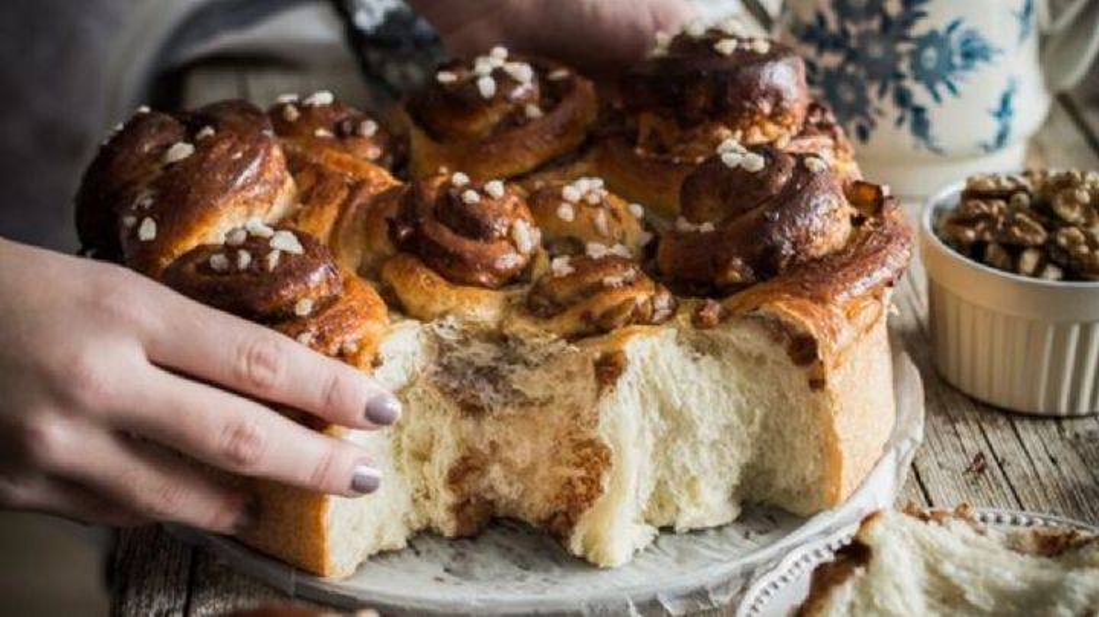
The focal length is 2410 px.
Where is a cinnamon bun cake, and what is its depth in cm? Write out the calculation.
Position in the image: (542, 290)
Edge pixels: (78, 223), (884, 333)
Size in the image = sqrt((884 - 78)^2 + (333 - 223)^2) = 813 px
Actual size ≈ 24.7 cm
Depth = focal length * actual size / size in the image = 2410 * 24.7 / 813 = 73.2 cm
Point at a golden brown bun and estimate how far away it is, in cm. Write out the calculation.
Position in the image: (710, 113)
Edge pixels: (597, 144), (808, 92)
Size in the image = sqrt((808 - 597)^2 + (144 - 92)^2) = 217 px
Actual size ≈ 7.1 cm
Depth = focal length * actual size / size in the image = 2410 * 7.1 / 217 = 78.9 cm
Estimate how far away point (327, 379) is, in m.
0.68
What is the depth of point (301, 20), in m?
1.04
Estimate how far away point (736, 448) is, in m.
0.73
